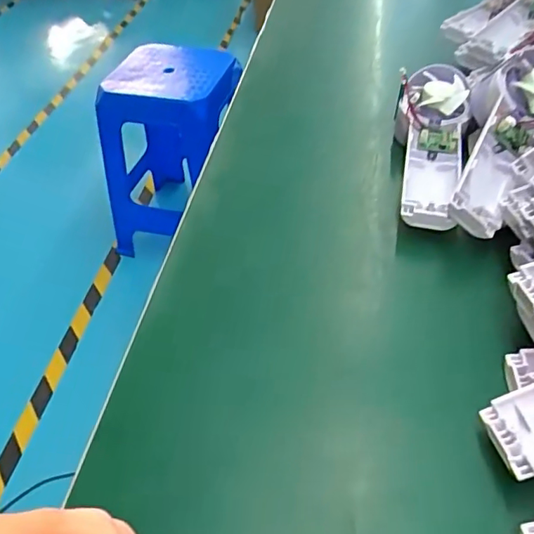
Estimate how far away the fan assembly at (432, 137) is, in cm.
43.6
